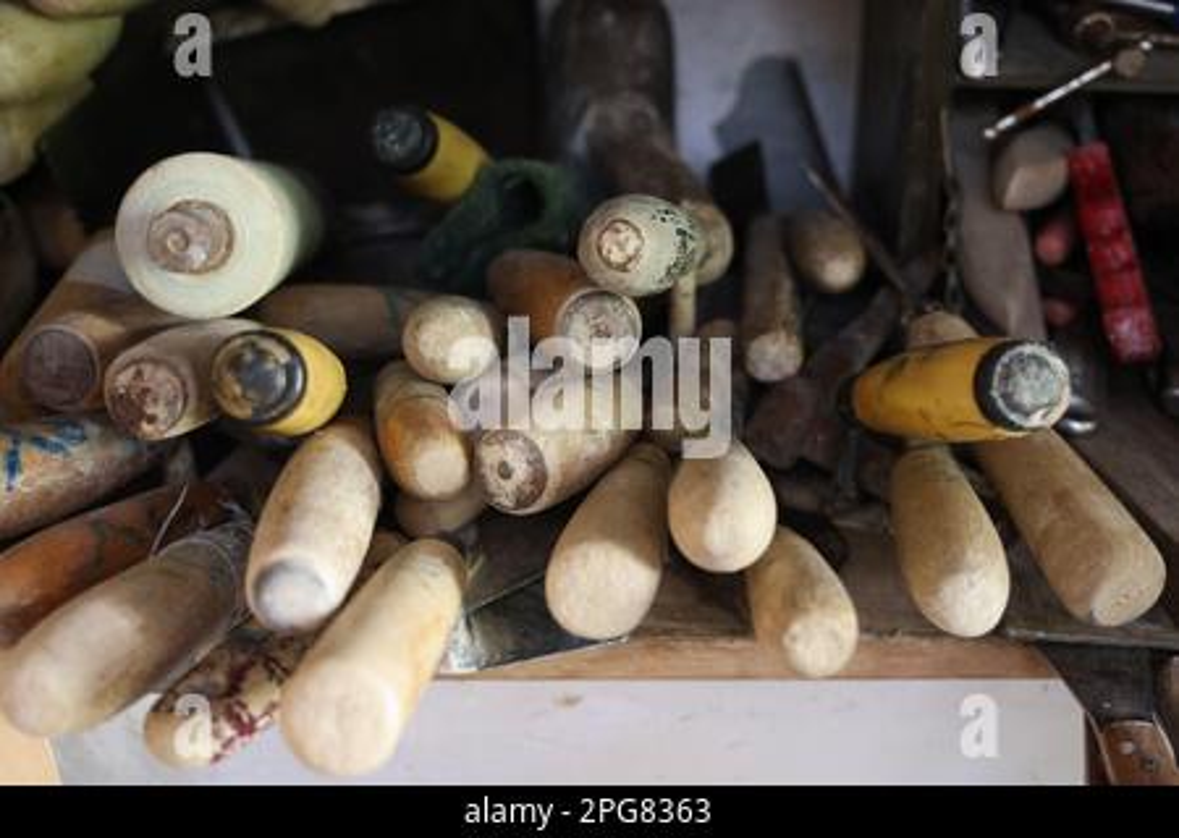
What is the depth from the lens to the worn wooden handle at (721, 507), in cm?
47.4
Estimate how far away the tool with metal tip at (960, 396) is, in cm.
49.4
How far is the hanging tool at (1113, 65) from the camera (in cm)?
67.2
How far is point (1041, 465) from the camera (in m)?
0.496
